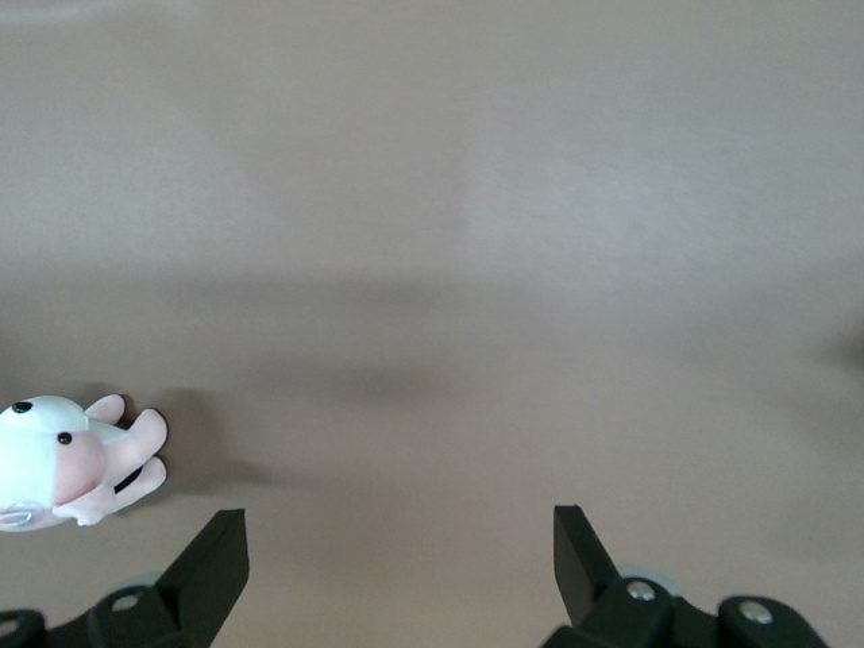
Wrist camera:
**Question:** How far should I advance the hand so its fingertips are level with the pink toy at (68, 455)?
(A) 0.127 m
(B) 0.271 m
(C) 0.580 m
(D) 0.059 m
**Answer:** B

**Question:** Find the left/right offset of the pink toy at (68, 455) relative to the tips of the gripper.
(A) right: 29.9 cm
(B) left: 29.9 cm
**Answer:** B

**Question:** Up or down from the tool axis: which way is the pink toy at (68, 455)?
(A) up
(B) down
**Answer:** B

